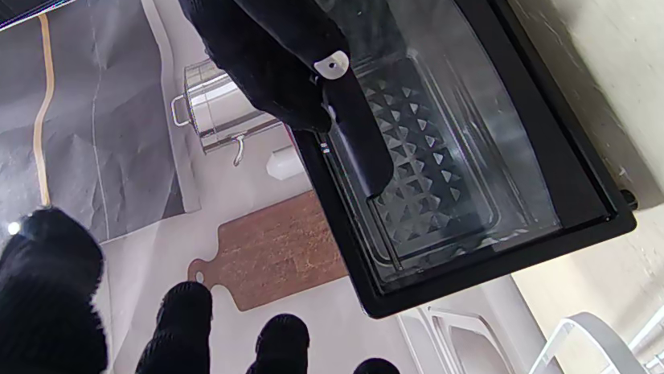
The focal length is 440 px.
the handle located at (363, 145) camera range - 27.3 cm
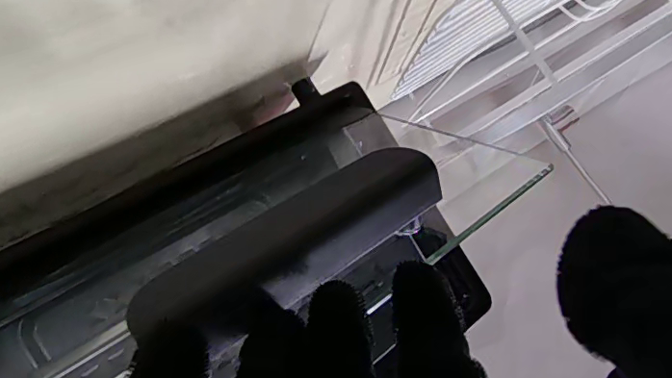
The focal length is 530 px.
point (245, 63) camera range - 26.9 cm
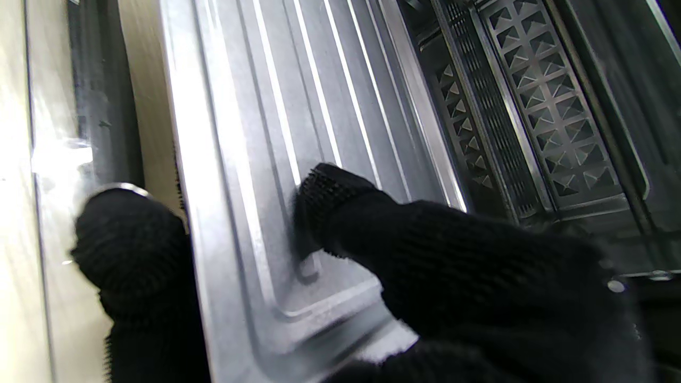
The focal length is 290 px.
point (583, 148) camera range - 23.4 cm
